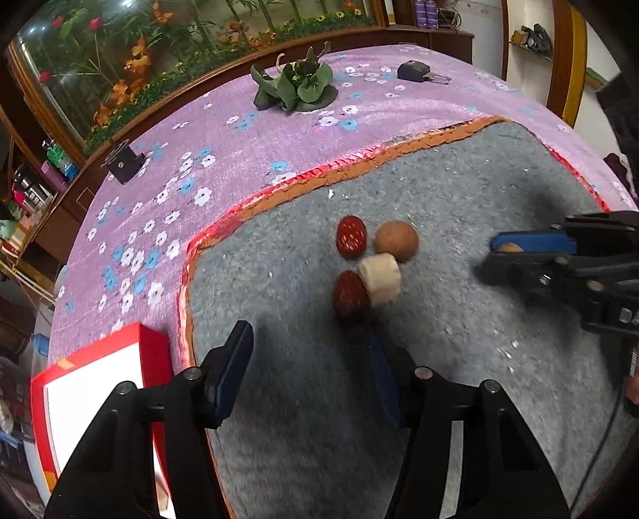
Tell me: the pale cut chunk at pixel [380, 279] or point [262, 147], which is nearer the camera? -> the pale cut chunk at pixel [380, 279]
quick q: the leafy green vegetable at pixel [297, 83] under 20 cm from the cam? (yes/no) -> no
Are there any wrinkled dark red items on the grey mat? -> Yes, there are.
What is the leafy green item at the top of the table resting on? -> It is resting on the purple flowered cloth.
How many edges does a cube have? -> A cube has twelve edges.
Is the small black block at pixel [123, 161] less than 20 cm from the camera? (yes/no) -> no
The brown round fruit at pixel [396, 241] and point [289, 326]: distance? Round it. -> 8 cm
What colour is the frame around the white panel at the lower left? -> The frame is red.
